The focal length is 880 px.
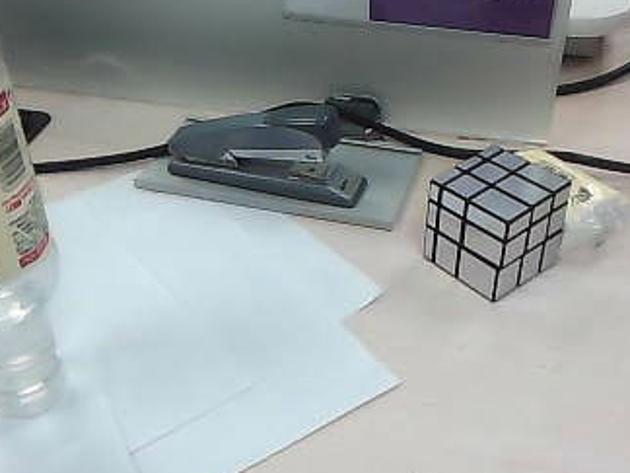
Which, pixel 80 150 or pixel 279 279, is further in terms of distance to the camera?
pixel 80 150

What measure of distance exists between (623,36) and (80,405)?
1.833ft

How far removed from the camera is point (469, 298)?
0.509 metres

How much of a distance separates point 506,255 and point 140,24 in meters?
0.336

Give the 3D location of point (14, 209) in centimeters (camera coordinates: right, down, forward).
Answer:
(-12.4, -1.1, 36.9)

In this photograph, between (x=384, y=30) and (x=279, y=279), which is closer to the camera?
(x=279, y=279)

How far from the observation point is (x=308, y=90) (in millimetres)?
657

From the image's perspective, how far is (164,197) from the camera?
596 mm

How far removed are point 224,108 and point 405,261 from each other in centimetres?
22.6

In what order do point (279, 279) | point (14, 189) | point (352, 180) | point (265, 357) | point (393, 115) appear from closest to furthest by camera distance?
point (14, 189) → point (265, 357) → point (279, 279) → point (352, 180) → point (393, 115)

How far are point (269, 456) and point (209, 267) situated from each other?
150mm

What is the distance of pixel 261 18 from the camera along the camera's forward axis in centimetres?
62.9

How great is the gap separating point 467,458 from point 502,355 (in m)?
0.074

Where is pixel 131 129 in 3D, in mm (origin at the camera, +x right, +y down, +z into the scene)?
(-137, -80, 668)

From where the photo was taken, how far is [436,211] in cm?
51.3

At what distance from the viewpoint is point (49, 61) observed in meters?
0.705

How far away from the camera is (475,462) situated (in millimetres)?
416

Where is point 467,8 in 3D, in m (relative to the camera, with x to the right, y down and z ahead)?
(0.099, -0.147, 0.583)

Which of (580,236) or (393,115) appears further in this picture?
(393,115)

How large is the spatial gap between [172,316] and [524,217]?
0.204 metres

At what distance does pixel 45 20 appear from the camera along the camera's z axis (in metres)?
0.683

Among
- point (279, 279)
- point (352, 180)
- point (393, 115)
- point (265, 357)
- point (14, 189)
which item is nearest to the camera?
point (14, 189)

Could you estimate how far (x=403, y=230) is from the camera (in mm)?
561
